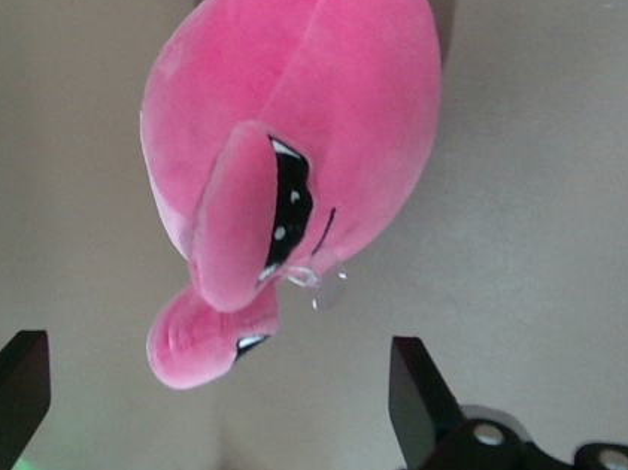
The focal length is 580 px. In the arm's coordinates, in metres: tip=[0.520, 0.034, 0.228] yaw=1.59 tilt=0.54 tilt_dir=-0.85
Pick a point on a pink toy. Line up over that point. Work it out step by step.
Pink toy: at (290, 139)
Where the gripper would land: (299, 252)
Error right in the picture ~ -0.011 m
Error up in the picture ~ 0.037 m
Picture right, in the arm's axes = (cos(yaw), sin(yaw)) = (cos(1.59), sin(1.59)) = (-0.019, 1.000)
Picture up, in the arm's axes = (-sin(yaw), cos(yaw)) = (-1.000, -0.019)
Move = error right * picture right + error up * picture up = -0.011 * (-0.019, 1.000) + 0.037 * (-1.000, -0.019) = (-0.037, -0.012) m
New position = tip + move = (0.520, 0.034) + (-0.037, -0.012) = (0.483, 0.022) m
Length of the move = sqrt((-0.037)**2 + (-0.012)**2) = 0.039 m
Lined up already (within 0.02 m)? 0.039 >= 0.02, so no
